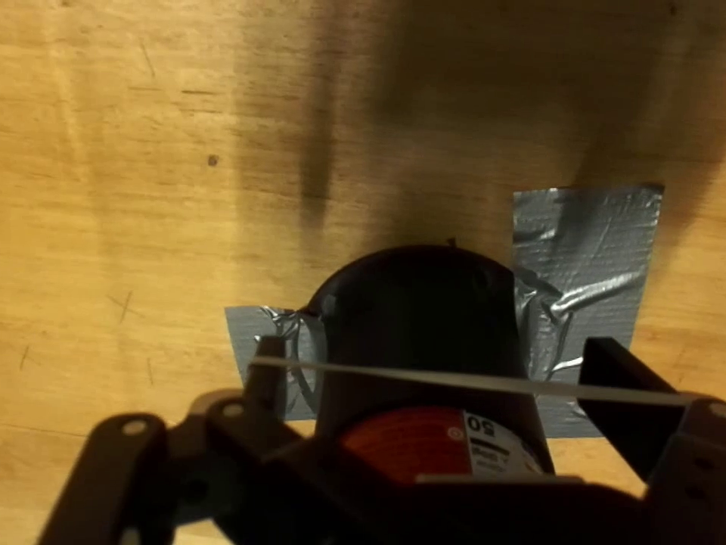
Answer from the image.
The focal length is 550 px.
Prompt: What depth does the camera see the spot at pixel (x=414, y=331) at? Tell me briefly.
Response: Roughly 7.4 inches from the viewpoint.

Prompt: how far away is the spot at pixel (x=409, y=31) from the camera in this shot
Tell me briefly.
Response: The spot at pixel (x=409, y=31) sits about 6.8 inches away.

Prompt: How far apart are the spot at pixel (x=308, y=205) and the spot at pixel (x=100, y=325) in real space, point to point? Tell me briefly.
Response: Approximately 4.6 inches.

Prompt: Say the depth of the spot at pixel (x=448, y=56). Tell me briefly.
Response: That's 6.9 inches.

